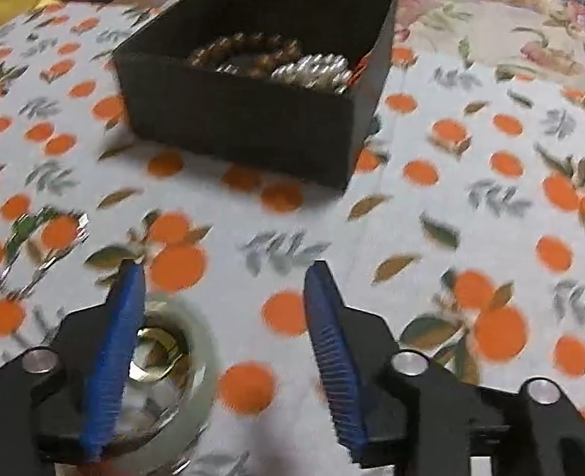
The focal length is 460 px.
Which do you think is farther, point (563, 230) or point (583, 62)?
point (583, 62)

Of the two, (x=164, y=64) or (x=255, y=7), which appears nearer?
(x=164, y=64)

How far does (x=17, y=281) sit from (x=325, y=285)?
6.15 inches

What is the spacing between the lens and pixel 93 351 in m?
0.083

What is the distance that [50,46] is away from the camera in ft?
1.108

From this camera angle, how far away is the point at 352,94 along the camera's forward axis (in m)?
0.181

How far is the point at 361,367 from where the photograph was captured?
0.277 ft

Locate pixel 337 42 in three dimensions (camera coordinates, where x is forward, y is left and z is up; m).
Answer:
(0.288, -0.033, 0.128)

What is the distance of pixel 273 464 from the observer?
14.6 centimetres

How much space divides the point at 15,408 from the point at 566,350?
19.3 cm

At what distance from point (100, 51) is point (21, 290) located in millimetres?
228

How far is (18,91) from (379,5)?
0.269 m

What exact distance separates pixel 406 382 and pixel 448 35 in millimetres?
1008

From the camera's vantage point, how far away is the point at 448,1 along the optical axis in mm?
1024

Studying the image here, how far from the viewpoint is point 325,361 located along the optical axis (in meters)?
0.103

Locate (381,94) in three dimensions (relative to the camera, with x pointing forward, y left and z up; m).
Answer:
(0.268, -0.056, 0.085)

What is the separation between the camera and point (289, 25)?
0.292 m

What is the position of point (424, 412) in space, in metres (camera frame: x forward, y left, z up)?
(0.070, -0.022, -0.029)

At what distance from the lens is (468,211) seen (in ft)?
0.715

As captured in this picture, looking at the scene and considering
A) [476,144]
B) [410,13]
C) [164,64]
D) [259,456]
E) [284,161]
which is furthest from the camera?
[410,13]

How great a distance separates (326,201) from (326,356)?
5.02 inches

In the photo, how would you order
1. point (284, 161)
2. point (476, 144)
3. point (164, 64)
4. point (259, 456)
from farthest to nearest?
point (476, 144) → point (284, 161) → point (164, 64) → point (259, 456)
